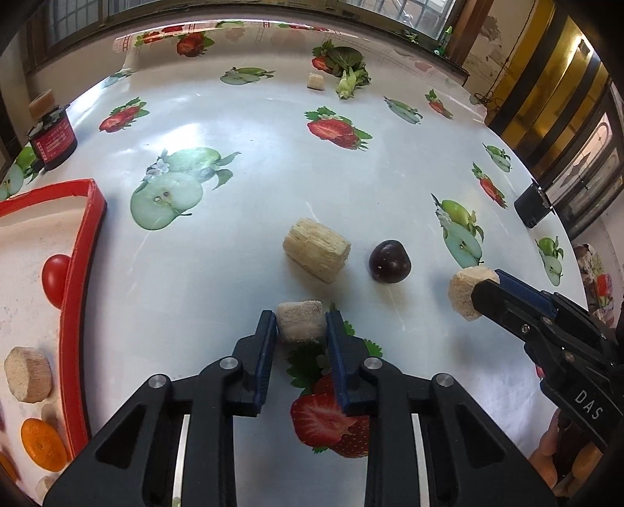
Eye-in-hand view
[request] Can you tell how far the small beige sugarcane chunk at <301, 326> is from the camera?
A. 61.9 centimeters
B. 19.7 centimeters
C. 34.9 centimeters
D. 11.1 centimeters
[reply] D.
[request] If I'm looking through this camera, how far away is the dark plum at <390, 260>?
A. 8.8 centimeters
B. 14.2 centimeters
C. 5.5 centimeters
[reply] B.
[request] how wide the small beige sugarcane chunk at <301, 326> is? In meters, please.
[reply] 0.023 meters
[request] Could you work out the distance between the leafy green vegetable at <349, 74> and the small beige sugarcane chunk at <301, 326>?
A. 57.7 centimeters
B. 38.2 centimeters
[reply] B.
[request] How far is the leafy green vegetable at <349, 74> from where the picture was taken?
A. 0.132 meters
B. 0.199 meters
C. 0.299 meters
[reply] C.
